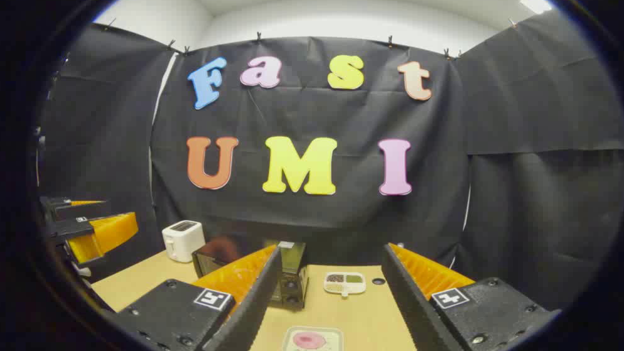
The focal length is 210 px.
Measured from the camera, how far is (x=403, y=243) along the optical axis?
0.84m

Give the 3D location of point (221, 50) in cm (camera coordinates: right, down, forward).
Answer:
(-61.0, -89.8, 94.4)

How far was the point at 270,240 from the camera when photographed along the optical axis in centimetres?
68.3

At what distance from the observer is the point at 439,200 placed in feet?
2.68

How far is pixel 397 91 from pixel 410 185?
1.773 ft

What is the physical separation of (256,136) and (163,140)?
0.53 metres

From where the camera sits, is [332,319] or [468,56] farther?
[468,56]

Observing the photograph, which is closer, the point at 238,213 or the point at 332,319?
the point at 332,319

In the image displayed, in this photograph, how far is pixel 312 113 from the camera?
92.7cm

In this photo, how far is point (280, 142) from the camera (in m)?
0.94

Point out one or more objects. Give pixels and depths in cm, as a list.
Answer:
- oven (288, 276): 46.8 cm

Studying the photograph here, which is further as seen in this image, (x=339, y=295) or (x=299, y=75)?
(x=299, y=75)

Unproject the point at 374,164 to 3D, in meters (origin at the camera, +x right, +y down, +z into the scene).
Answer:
(0.280, -0.057, 0.873)

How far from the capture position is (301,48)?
94.0 centimetres

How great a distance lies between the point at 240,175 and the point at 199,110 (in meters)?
0.48

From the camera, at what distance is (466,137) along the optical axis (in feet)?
2.59

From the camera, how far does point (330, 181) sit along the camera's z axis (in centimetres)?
89.9

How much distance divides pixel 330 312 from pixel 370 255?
17.42 inches
